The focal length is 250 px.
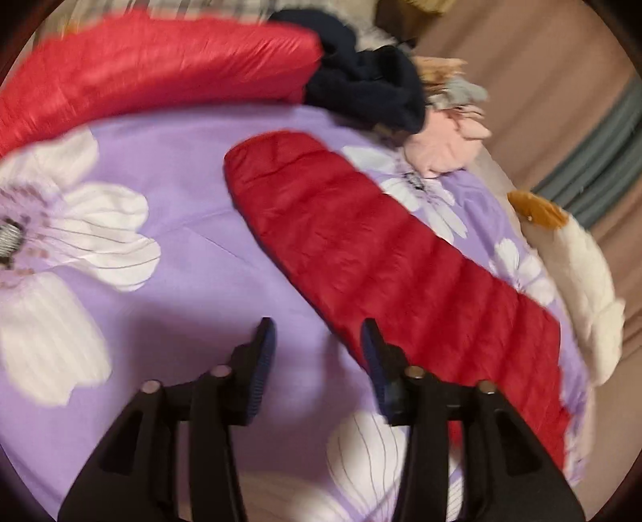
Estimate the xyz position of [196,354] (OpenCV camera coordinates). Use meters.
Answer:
(-0.063, 0.045, 0.108)

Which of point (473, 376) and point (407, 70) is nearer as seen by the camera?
point (473, 376)

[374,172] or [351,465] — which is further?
[374,172]

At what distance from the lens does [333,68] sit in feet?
0.837

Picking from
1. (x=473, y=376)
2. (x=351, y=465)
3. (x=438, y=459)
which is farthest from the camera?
(x=473, y=376)

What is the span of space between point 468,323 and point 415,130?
0.271 meters

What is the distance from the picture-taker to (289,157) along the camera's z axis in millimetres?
178

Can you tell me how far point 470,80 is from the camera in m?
0.778

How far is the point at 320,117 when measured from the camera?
30.1 centimetres

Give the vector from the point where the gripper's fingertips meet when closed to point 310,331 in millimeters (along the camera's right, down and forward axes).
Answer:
(-6, 5, 14)

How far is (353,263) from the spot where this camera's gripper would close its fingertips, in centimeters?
4.9

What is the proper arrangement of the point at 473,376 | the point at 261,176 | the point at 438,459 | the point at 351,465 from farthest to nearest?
the point at 261,176 > the point at 473,376 > the point at 351,465 > the point at 438,459

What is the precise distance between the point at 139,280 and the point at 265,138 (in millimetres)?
140

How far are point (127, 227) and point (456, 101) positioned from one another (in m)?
0.495

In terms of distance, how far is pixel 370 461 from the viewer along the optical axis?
4.38 inches

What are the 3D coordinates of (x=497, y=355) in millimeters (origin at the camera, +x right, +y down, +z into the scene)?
(128, 66, 138)

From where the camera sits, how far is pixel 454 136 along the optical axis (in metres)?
0.364

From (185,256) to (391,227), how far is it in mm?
145

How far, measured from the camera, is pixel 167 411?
0.197 feet

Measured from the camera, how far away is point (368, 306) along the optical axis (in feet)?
0.483

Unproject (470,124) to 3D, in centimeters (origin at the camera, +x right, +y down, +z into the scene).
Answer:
(29.5, -27.8, 37.1)

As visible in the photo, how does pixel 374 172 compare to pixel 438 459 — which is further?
pixel 374 172

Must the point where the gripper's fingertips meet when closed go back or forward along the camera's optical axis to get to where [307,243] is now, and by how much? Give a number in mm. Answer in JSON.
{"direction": "forward", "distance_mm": 26}

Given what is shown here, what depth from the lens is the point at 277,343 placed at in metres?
0.131

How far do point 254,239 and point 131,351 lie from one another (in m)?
0.104

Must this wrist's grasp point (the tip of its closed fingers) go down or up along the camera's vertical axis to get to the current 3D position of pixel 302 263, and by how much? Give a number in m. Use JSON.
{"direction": "up", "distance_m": 0.035}

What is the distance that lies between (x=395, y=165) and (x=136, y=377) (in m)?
0.375
